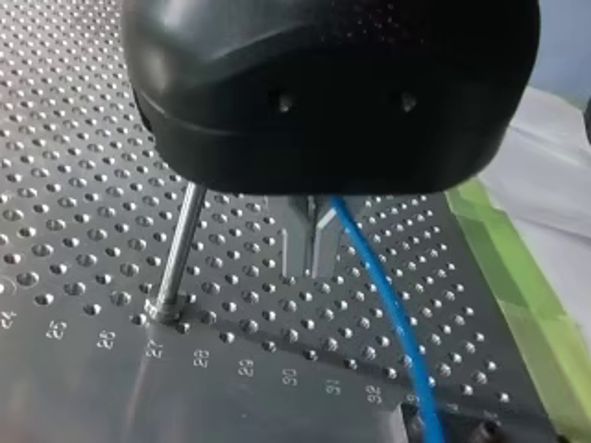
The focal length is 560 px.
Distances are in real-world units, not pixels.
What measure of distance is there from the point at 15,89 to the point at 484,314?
1.066 feet

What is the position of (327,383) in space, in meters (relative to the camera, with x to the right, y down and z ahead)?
(0.014, 0.072, 0.249)

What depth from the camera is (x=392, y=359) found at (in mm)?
275

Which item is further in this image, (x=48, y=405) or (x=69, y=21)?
(x=69, y=21)

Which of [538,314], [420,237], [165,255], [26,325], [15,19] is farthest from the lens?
[15,19]

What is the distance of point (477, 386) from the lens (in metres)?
0.279

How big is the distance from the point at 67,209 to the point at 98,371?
10.3 centimetres

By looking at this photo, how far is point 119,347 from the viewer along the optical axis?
0.226m

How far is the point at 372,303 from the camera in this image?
30.4 cm

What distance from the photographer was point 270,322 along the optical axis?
0.267 metres

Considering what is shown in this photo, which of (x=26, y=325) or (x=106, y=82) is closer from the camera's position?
(x=26, y=325)

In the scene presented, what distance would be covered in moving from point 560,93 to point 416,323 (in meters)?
0.740

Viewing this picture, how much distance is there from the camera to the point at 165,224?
30.0 cm

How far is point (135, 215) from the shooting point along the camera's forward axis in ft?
0.976

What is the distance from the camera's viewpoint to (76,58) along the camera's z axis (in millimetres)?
428

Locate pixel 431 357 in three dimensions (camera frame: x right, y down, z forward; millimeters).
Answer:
(68, 69, 285)

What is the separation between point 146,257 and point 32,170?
0.285 feet

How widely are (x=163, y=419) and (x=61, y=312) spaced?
6.5 cm

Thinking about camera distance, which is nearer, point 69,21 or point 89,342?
point 89,342

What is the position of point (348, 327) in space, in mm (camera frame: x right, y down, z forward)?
(26, 54, 283)

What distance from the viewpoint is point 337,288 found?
30.4 centimetres

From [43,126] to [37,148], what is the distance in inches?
1.06

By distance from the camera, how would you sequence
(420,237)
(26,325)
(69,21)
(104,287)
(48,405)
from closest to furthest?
1. (48,405)
2. (26,325)
3. (104,287)
4. (420,237)
5. (69,21)
